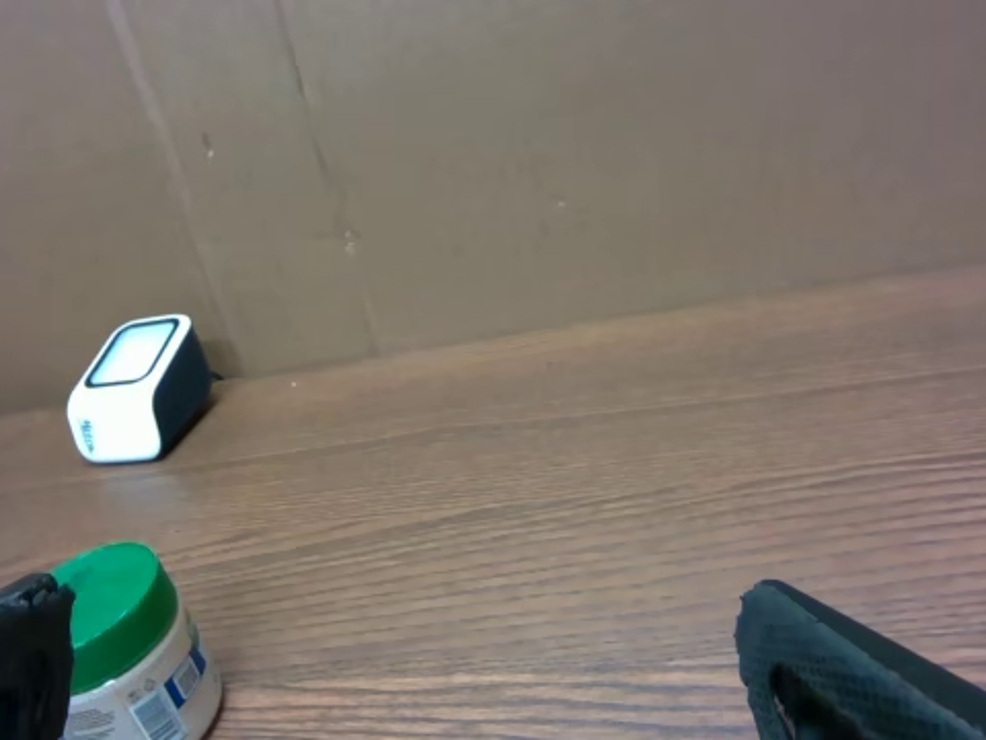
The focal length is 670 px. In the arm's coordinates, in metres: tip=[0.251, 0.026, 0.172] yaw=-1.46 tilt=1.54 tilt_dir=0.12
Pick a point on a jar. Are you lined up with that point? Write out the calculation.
Jar: at (130, 638)
Where the gripper would land if lowered straight down: below the image
Gap right in the image: about -0.148 m
Gap up in the image: about 0.123 m
Image right, in the arm's axes = (cos(yaw), sin(yaw)) = (cos(-1.46), sin(-1.46)) = (0.111, -0.994)
Image up, in the arm's axes = (-sin(yaw), cos(yaw)) = (0.994, 0.111)
Move = gap right * image right + gap up * image up = -0.148 * (0.111, -0.994) + 0.123 * (0.994, 0.111) = (0.106, 0.161) m
Goal = tip + move = (0.251, 0.026) + (0.106, 0.161) = (0.357, 0.187) m
Distance to move = sqrt(0.106^2 + 0.161^2) = 0.193 m
Lined up (within 0.02 m)? 0.193 >= 0.02, so no
